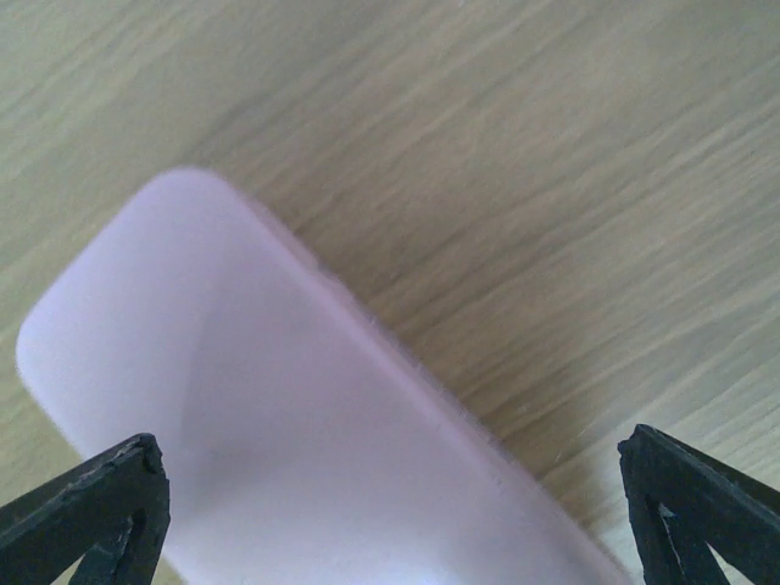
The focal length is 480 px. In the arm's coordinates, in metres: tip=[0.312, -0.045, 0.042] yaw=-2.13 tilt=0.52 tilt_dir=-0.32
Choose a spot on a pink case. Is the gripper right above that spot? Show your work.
Pink case: at (323, 463)
Going straight down, the gripper lands at: (394, 457)
Gap right in the picture ≈ -0.015 m
Gap up in the picture ≈ -0.001 m
Picture right, in the arm's axes = (cos(yaw), sin(yaw)) = (cos(-2.13), sin(-2.13)) = (-0.531, -0.848)
Picture up, in the arm's axes = (-sin(yaw), cos(yaw)) = (0.848, -0.531)
Move = gap right × picture right + gap up × picture up = -0.015 × (-0.531, -0.848) + (-0.001) × (0.848, -0.531) = (0.007, 0.013) m
Target = tip + move = (0.312, -0.045) + (0.007, 0.013) = (0.319, -0.032) m
Distance to move = √(0.007² + 0.013²) = 0.015 m
Lined up (within 0.02 m)? 0.015 < 0.02, so yes
